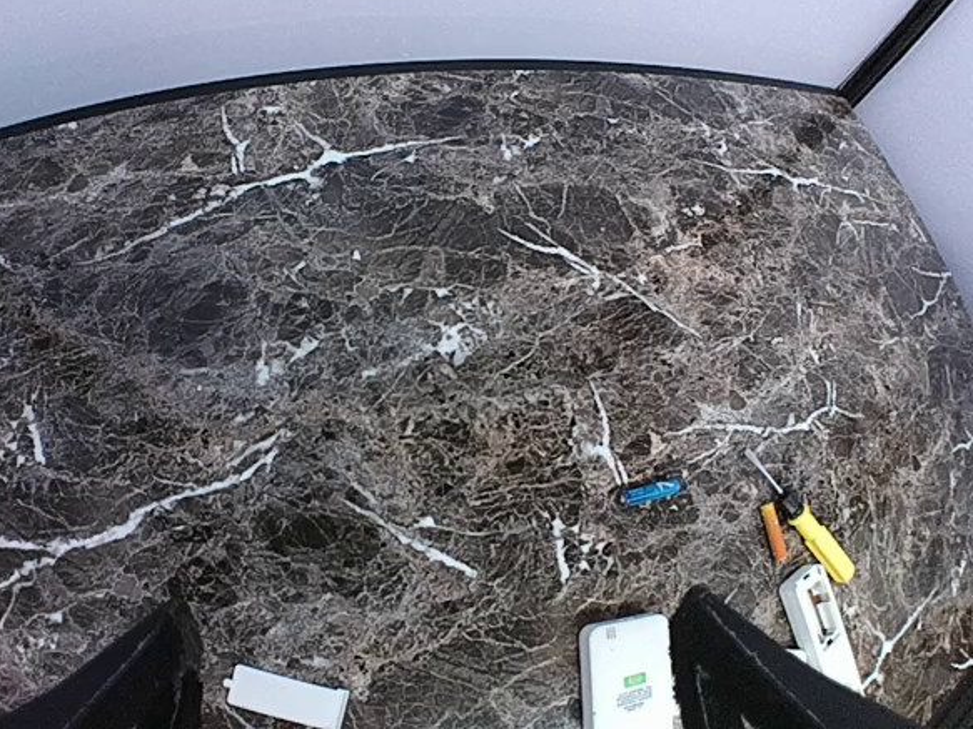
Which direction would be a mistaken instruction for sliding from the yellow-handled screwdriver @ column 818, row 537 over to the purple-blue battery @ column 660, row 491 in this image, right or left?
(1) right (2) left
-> 1
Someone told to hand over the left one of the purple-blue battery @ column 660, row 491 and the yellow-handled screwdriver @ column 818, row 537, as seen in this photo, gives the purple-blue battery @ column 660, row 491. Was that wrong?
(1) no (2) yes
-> 1
